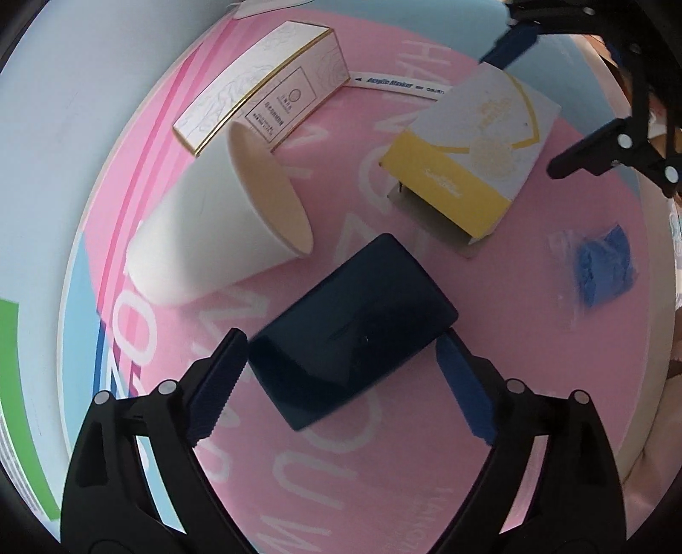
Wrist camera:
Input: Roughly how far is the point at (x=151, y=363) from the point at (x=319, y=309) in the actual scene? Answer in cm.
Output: approx. 14.2 cm
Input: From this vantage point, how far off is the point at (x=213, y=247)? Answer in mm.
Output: approx. 91 mm
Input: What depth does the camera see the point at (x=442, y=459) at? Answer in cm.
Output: approx. 10.3 cm
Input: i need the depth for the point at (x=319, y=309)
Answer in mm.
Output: approx. 111 mm
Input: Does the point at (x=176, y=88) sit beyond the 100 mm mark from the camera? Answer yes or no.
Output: yes
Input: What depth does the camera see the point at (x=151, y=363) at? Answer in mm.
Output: approx. 144 mm
